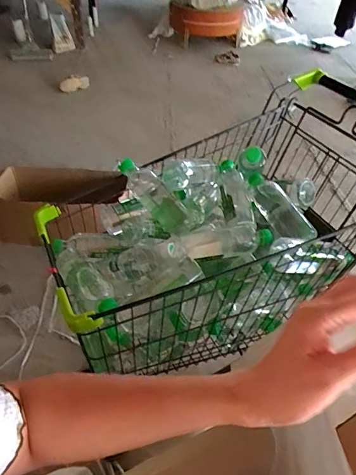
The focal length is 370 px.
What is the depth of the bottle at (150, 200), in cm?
81.0
